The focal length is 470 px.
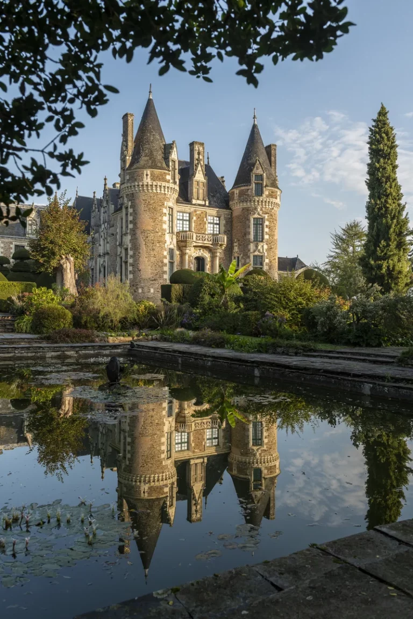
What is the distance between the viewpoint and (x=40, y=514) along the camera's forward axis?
12.0 feet

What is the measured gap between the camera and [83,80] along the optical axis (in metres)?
3.00

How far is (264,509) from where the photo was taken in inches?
151

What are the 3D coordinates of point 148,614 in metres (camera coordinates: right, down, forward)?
(-0.26, 1.38, 2.12)

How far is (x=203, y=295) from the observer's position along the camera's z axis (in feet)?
72.9

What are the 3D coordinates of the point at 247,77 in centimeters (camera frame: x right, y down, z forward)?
(25, -144, 290)

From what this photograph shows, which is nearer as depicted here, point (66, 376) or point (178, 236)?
point (66, 376)

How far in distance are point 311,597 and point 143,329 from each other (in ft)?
65.2

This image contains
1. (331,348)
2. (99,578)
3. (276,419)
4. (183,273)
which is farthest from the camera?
(183,273)

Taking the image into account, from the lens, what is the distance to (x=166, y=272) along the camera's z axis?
104 ft

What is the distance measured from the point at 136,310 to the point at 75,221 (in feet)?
24.2

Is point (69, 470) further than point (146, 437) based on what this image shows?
No

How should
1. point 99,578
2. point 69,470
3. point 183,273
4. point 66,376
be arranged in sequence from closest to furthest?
point 99,578 < point 69,470 < point 66,376 < point 183,273

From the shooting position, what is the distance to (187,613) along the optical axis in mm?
2117

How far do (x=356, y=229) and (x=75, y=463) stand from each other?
123 ft

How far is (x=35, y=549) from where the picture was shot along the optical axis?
3.10 metres

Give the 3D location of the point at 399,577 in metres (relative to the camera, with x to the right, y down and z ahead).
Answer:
(0.98, 1.36, 2.39)

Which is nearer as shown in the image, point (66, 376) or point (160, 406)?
point (160, 406)

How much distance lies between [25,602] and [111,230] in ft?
120

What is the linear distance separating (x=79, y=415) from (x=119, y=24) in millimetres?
5484

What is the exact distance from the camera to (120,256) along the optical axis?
33.8m

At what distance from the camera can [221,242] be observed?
34.8m

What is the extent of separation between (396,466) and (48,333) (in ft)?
48.7
